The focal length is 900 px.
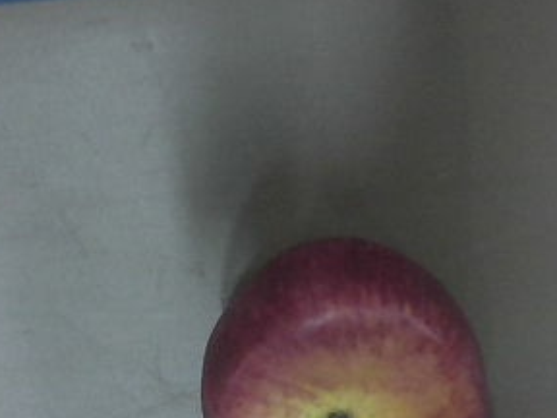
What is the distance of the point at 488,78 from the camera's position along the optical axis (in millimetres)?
250

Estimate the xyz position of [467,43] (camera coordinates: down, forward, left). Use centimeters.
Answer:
(-4.6, 24.8, -5.2)

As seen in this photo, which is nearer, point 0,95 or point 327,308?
point 327,308

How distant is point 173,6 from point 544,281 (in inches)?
5.23

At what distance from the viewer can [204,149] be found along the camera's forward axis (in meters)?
0.254

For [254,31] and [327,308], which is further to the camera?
[254,31]

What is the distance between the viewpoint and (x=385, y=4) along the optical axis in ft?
0.805

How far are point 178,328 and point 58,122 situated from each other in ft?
0.224

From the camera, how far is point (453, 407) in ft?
0.669

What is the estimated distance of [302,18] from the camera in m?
0.246

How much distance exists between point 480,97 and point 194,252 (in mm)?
93

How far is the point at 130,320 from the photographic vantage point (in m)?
0.266

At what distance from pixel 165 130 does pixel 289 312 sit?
72 millimetres

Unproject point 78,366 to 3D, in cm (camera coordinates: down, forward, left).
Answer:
(4.7, 26.8, 5.9)

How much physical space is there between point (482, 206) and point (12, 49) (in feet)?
0.453

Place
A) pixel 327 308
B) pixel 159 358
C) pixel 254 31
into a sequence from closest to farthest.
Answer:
pixel 327 308, pixel 254 31, pixel 159 358

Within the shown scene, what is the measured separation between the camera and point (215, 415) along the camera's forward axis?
0.211m

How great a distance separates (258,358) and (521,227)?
0.097m

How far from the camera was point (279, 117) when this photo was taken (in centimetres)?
25.2

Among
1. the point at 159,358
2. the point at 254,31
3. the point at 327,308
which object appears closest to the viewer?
the point at 327,308

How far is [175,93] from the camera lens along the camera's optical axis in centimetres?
25.0

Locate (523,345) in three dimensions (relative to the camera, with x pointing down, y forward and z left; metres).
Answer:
(0.041, 0.268, -0.074)
